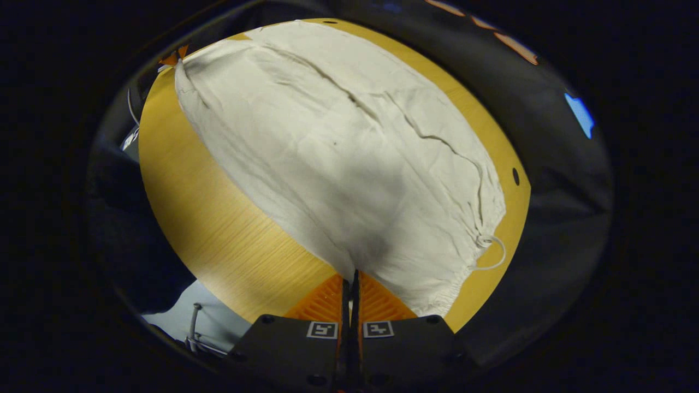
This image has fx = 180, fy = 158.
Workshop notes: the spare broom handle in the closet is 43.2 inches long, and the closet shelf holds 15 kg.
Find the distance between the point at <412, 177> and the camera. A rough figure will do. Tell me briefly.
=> Roughly 7 inches.
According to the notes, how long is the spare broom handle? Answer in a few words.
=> 43.2 inches
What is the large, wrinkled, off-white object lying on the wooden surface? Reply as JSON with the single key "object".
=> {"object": "cloth bag"}
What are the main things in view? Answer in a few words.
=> Cloth bag, wooden table, gripper fingers
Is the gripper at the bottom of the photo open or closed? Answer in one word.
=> Closed
